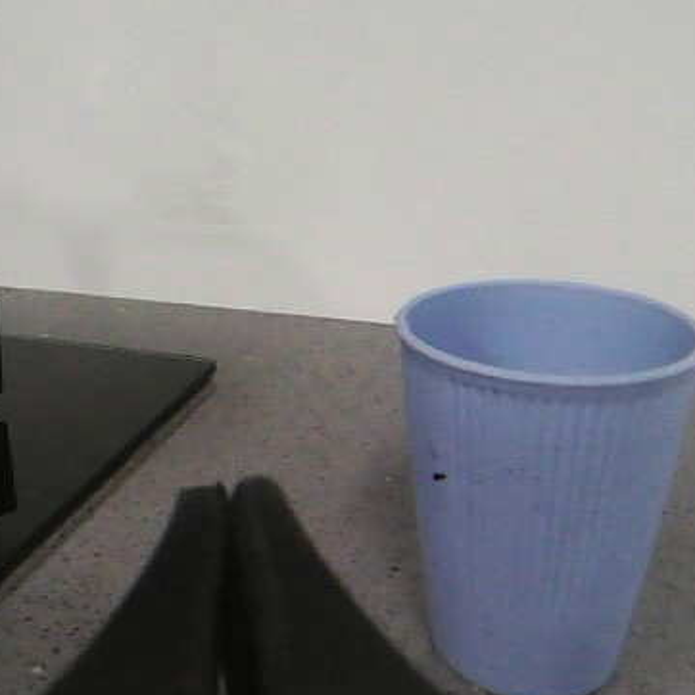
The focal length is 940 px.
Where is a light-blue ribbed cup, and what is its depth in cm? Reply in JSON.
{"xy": [550, 388], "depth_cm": 22.7}
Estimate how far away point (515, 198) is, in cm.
54.0
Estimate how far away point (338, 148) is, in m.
0.57
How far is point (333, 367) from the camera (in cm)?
51.9
